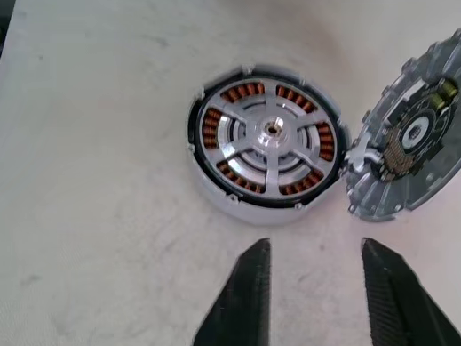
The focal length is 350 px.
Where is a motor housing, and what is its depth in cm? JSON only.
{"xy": [216, 191], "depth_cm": 17.6}
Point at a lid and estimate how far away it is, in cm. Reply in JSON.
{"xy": [428, 127], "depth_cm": 14.7}
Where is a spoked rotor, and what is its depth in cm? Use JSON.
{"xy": [267, 143], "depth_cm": 18.6}
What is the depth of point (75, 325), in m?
0.153
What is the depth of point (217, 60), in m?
0.236
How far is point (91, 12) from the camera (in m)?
0.227
